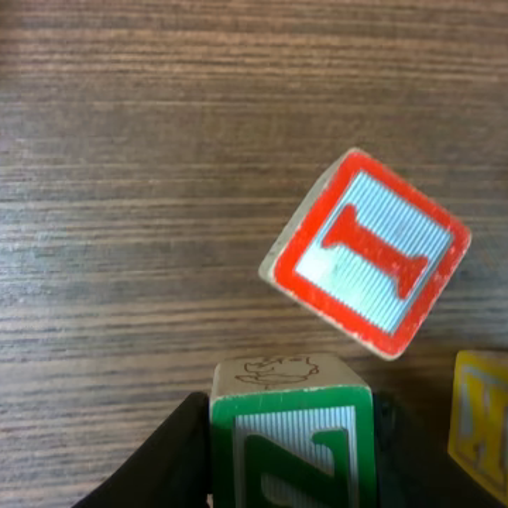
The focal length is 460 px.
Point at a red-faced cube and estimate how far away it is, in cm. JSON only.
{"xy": [366, 254], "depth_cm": 8.6}
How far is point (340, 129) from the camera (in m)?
0.118
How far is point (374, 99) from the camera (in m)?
0.119
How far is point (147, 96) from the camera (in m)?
0.112
